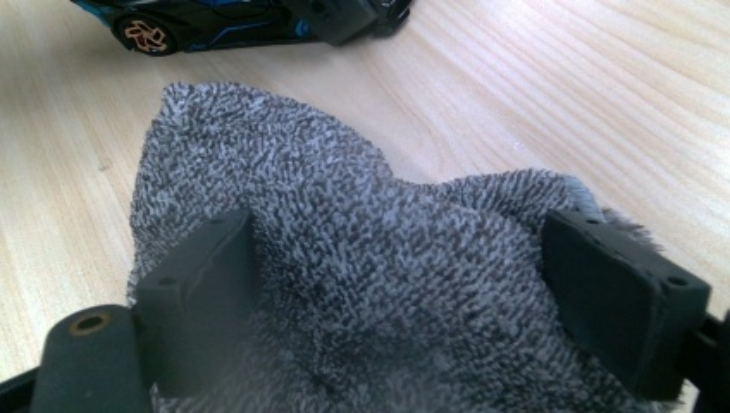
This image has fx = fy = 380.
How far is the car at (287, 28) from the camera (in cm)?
16.7
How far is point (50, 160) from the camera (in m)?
0.15
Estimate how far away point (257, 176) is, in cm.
9.0
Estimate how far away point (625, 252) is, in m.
0.07
